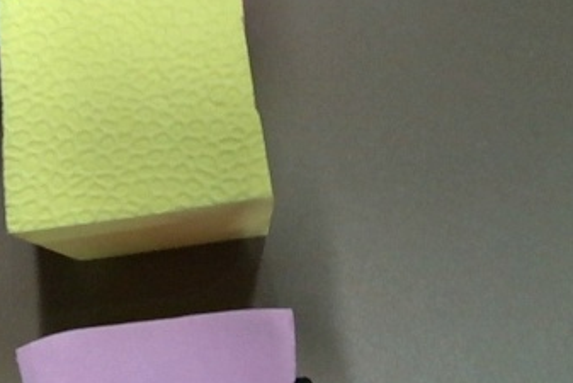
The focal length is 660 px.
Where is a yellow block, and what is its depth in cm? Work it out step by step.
Location: (135, 152)
Edges: (4, 128), (252, 94)
Span in the image = √((252 − 4)² + (128 − 94)²) = 250 px
Actual span ≈ 5.6 cm
Distance from the camera = focal length × actual span ÷ span in the image = 660 × 5.6 ÷ 250 = 14.8 cm
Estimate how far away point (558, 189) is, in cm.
20.1
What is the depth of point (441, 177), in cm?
20.4
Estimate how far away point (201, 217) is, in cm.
15.4
